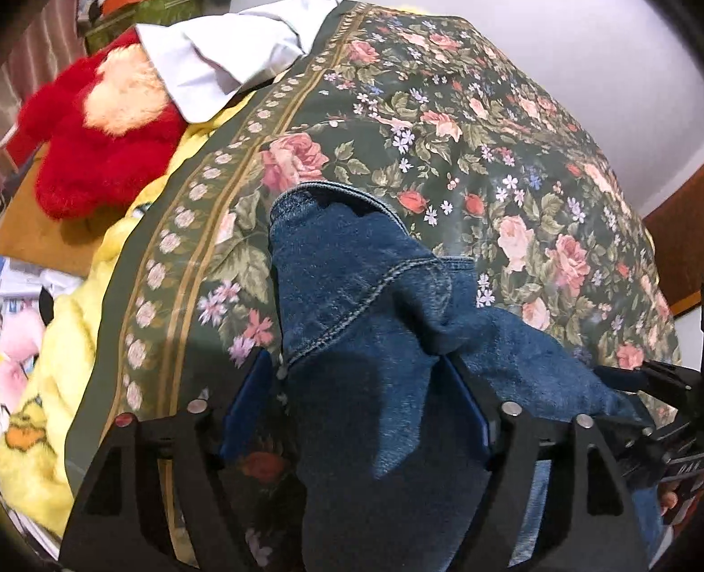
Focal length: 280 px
What depth would a depth sensor at the camera report for the spot at pixel (183, 261) (centimetres)? 11.3 cm
I'd like the distance from the camera to the spot at pixel (321, 354). Use centimetres. 9.8 cm
What depth does the camera see the spot at pixel (486, 263) at (centimetres)? 20.8 cm
Compute the norm of the vector from the spot at pixel (321, 354) to the spot at pixel (486, 263). Use centimetres. 17.0 cm
Tell me by how much the spot at pixel (205, 90) is farther from the camera than the spot at pixel (202, 419). Use centimetres. 15.5 cm
What distance is the spot at pixel (461, 77) from the camera at (centimetres)? 32.4 cm
distance camera the spot at pixel (391, 131)
Use centimetres. 19.9 cm
